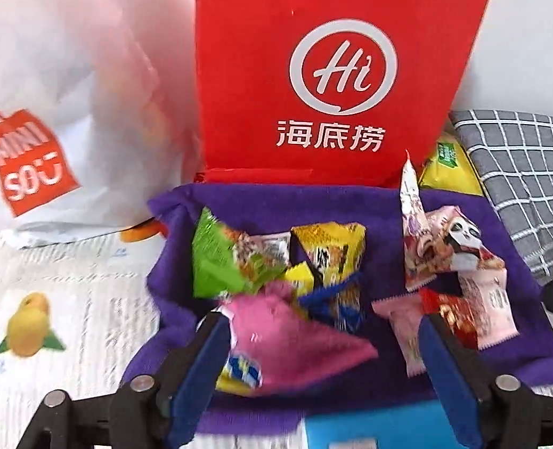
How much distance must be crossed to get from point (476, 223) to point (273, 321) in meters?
0.257

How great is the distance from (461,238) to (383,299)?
87 millimetres

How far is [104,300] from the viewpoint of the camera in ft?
0.820

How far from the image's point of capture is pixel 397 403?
0.165 m

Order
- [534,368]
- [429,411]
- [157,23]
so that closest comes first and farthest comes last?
[429,411], [534,368], [157,23]

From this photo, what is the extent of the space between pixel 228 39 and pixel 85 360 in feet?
0.864

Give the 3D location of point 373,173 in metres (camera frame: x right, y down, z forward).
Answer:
(0.094, -0.050, 0.309)

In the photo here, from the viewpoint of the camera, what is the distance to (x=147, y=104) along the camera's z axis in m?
0.249

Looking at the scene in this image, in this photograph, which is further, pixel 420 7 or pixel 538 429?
pixel 420 7

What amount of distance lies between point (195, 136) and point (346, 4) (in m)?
0.213

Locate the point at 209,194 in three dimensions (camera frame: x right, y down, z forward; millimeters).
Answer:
(-63, -28, 300)

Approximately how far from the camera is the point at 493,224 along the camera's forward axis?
0.297 metres

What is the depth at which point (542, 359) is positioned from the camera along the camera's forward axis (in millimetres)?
187

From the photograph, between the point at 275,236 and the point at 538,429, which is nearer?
the point at 538,429

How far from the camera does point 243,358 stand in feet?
0.590

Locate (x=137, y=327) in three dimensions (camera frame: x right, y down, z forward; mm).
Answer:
(-113, 80, 237)

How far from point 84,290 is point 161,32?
0.258 metres

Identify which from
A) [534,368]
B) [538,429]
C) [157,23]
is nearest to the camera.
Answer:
[538,429]

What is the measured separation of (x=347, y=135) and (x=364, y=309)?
5.90 inches

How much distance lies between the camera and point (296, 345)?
0.588 ft

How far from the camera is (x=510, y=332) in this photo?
0.739ft

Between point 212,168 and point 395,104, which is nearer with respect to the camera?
point 395,104

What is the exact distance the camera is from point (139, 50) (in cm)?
24.4
